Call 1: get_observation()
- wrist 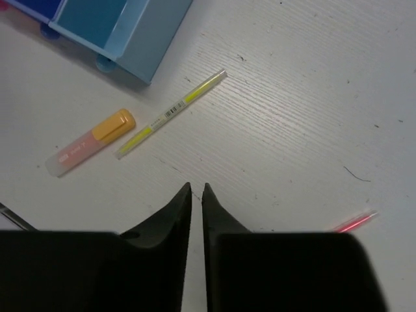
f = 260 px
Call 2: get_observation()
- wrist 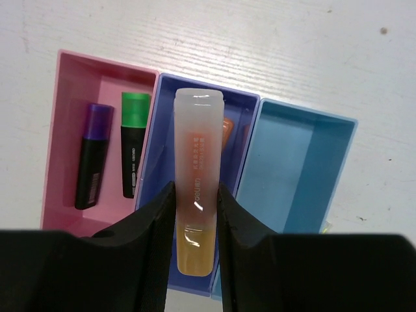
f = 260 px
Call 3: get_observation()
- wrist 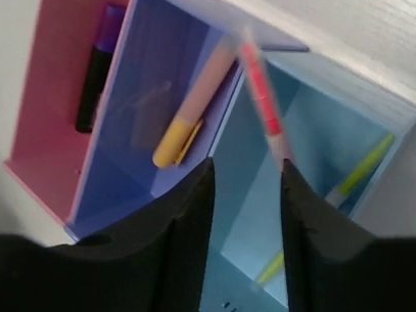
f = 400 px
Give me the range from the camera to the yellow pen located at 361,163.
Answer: 23.0 cm.
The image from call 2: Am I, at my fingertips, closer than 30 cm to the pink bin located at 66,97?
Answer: Yep.
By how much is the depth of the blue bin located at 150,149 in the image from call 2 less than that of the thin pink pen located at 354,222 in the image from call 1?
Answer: 5.3 cm.
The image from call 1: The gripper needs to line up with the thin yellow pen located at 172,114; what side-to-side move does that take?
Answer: Left 3.4 cm.
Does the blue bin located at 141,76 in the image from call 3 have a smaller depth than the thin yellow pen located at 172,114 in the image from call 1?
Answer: Yep.
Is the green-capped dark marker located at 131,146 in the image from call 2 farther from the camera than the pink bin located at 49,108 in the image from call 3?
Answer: Nope.
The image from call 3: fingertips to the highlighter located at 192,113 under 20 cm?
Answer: Yep.
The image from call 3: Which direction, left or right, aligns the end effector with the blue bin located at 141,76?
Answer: Left.
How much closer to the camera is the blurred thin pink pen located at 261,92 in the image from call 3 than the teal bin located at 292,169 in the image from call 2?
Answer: 9.7 cm.
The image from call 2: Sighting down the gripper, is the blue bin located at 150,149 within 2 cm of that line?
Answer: Nope.
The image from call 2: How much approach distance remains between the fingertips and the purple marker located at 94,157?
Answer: 7.3 cm.
